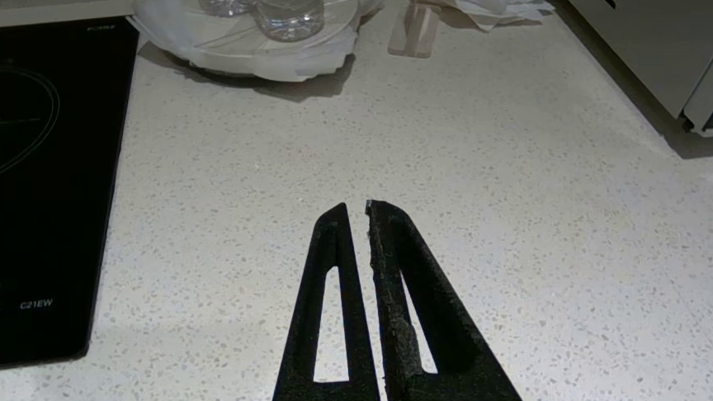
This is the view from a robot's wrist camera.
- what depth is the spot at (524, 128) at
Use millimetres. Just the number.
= 487
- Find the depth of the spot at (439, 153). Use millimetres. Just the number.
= 461
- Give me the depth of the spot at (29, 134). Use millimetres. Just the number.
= 456
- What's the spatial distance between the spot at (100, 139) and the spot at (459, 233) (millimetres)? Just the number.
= 316
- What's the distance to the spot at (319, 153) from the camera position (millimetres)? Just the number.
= 456
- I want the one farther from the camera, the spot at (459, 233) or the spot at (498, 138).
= spot at (498, 138)
